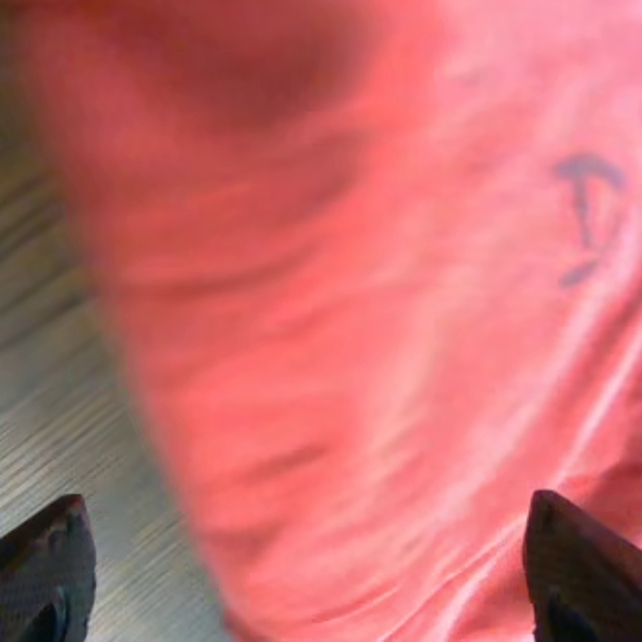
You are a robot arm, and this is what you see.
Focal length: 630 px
You're looking through the wrist camera. How would you move to aim straight at the T-shirt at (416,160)?
[a] right: 22mm, then up: 42mm
[b] right: 22mm, then down: 42mm
[c] left: 22mm, then up: 42mm
[d] left: 22mm, then down: 42mm
Answer: a
Quick check: fingertips to the T-shirt, along the approach axis, how far?
[a] 32mm
[b] 60mm
Answer: b
